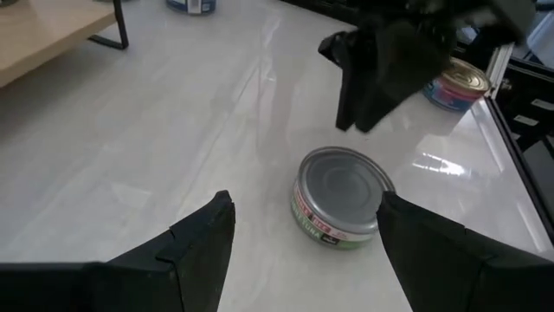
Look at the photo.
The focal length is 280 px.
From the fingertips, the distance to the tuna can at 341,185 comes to 5 inches.
